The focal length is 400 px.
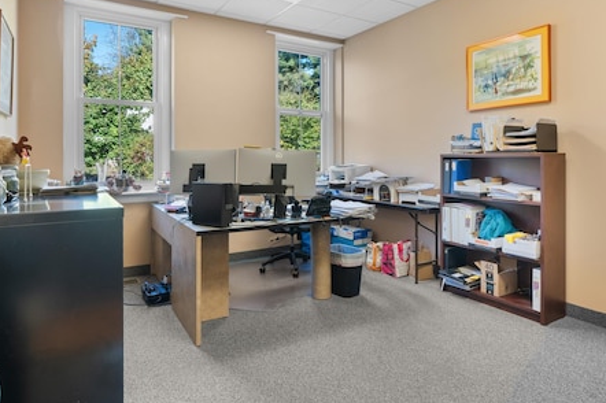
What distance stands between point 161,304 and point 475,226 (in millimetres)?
2750

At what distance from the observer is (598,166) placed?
110 inches

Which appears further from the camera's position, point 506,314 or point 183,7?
point 183,7

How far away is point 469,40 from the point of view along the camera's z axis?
3.60 m

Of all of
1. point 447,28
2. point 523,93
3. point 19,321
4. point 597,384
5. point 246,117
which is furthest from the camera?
point 246,117

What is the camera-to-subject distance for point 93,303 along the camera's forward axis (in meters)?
1.35

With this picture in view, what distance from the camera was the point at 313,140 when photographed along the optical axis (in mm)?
5473

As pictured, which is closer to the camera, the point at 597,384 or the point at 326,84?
the point at 597,384

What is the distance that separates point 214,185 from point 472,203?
2316mm

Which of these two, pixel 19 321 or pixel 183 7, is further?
pixel 183 7

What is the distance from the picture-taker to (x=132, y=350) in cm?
265

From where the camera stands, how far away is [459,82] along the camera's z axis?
3.73 m

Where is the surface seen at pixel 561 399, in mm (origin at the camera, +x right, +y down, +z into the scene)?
(1300, 987, 2015)

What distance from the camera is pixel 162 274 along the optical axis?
4039 millimetres

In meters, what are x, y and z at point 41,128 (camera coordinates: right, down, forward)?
(-2.42, -0.69, 3.78)

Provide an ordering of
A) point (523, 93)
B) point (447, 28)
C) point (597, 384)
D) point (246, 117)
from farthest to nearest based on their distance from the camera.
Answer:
point (246, 117) > point (447, 28) > point (523, 93) > point (597, 384)

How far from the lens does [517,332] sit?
9.14ft

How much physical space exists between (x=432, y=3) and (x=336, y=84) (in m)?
1.79

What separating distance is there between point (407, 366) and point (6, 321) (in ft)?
6.43

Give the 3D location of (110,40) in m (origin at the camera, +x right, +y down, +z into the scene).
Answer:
(-2.00, -1.69, 4.14)

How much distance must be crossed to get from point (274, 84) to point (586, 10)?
3.27 m

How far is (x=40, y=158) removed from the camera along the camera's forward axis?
3781 mm

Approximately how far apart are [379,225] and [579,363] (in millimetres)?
2681
